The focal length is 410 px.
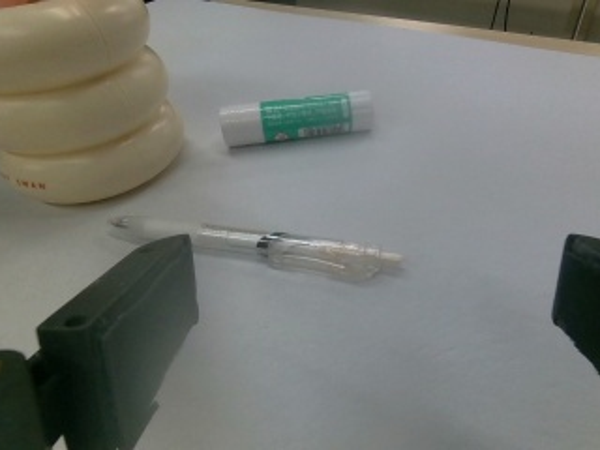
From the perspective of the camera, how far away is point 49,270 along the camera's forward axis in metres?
0.20

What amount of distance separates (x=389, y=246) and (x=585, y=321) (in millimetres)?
109

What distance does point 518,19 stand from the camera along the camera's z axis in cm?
124.4

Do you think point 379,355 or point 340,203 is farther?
point 340,203

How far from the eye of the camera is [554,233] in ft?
0.59

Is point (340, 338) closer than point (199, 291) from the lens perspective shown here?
Yes

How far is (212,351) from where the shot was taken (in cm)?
15.7

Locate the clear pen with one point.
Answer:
(259, 246)

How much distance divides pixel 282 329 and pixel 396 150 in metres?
0.14

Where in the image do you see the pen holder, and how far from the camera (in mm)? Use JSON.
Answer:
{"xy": [60, 92], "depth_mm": 198}

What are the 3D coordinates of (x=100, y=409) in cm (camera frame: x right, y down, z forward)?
(-3.0, 2.8, 6.4)

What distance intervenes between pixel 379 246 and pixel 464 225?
0.04 m

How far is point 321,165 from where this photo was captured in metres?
0.24

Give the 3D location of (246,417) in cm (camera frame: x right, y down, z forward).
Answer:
(-1.7, 6.4, 13.7)

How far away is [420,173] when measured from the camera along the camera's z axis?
22.5cm

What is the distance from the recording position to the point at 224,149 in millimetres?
269

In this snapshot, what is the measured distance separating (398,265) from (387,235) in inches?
0.82

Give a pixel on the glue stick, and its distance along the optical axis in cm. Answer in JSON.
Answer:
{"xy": [297, 119], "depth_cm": 25.4}

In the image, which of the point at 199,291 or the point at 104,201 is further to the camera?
the point at 104,201

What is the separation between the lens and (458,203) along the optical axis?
0.20 m
